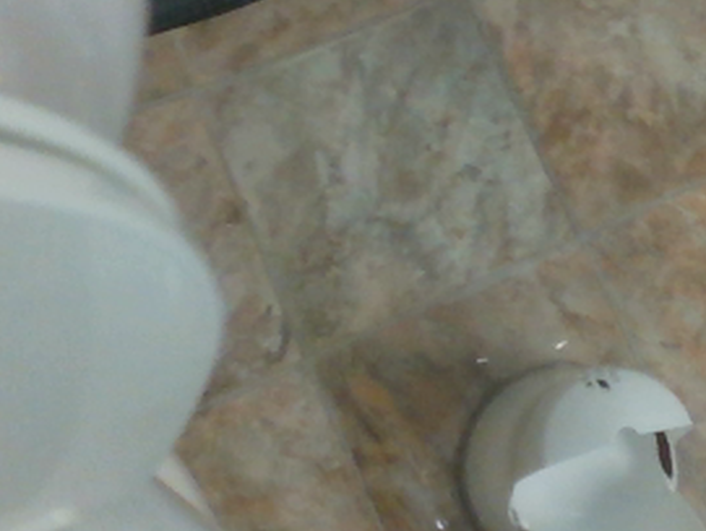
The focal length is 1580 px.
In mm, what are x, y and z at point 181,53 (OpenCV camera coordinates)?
(-118, -146, 1087)

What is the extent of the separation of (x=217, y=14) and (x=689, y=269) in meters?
0.369

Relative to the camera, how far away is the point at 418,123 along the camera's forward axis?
1.083 meters

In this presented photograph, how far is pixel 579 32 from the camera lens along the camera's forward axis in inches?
43.14

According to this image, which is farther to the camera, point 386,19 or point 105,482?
point 386,19

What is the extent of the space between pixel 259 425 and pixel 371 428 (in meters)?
0.072

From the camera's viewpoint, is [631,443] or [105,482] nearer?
[105,482]

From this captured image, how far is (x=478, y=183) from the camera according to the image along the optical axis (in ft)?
3.525

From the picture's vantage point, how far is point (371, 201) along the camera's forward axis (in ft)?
3.515

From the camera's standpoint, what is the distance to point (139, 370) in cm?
49.2

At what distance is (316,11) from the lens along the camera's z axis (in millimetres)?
1097

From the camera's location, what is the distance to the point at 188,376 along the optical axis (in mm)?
516

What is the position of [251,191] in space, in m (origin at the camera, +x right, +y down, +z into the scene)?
(-0.068, -0.050, 1.070)

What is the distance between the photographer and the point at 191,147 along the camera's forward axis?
1.074 meters

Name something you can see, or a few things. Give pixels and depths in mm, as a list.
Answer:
- holder (558, 469): 905 mm

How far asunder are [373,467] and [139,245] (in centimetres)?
63.0

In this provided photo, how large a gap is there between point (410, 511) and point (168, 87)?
327 mm

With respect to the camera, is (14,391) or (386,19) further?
(386,19)
